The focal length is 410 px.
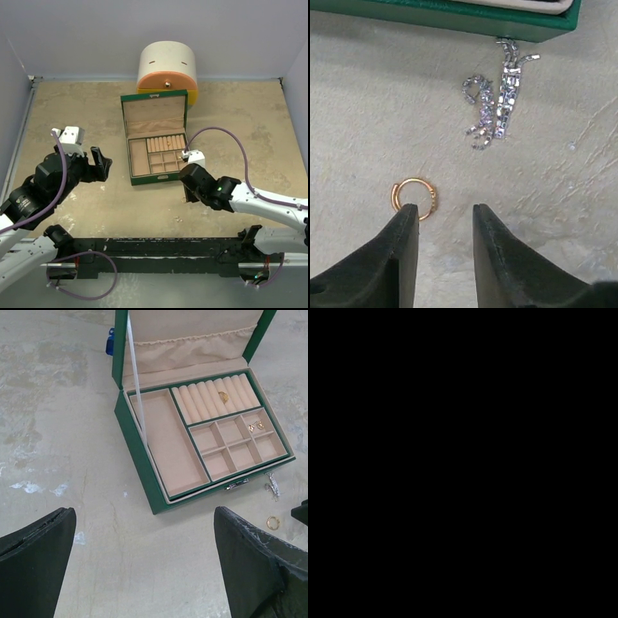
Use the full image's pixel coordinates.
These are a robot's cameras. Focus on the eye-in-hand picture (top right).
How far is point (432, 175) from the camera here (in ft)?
0.64

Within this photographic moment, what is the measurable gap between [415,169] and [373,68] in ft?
0.17

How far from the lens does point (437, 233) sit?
0.656ft

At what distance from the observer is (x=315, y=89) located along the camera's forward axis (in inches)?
7.32

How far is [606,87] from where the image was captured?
0.19m

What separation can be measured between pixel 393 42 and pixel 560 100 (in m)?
0.08

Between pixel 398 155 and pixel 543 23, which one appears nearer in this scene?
pixel 543 23

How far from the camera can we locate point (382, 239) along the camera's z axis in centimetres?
10.6

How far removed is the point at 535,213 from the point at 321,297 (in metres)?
0.14

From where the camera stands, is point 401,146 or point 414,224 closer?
point 414,224

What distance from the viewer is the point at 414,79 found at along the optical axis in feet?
0.61

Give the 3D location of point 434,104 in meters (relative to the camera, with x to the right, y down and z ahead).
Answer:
(-0.014, -0.022, 0.188)

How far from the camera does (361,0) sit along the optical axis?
127 mm

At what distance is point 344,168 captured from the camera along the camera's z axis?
0.19m

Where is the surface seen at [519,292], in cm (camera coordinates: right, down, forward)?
(1.0, 2.4, 7.0)

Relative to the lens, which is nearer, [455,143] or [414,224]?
[414,224]

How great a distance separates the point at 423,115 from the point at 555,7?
8.6cm
